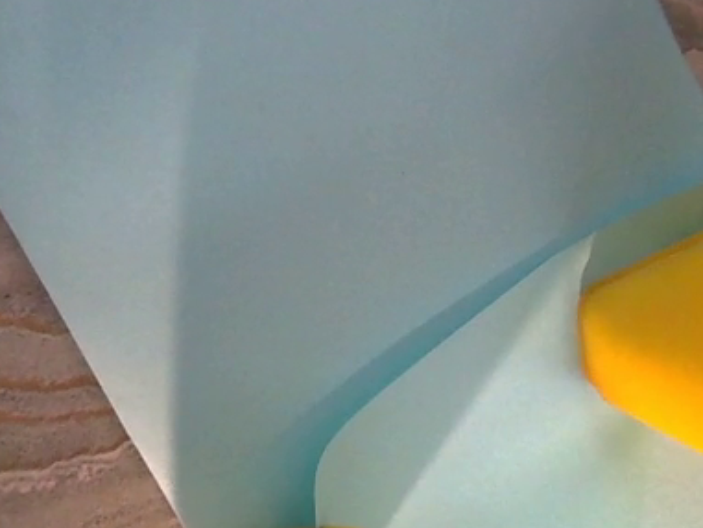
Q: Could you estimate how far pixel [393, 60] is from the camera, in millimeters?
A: I'd say 100 mm.
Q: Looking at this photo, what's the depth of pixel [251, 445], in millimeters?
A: Maybe 91 mm.
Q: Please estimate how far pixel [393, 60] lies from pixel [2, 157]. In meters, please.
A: Just about 0.052 m.
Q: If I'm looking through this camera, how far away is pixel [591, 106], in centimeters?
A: Roughly 11.0 cm from the viewpoint.
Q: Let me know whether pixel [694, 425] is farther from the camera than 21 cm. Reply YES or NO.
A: NO
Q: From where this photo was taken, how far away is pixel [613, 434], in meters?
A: Its depth is about 0.108 m.
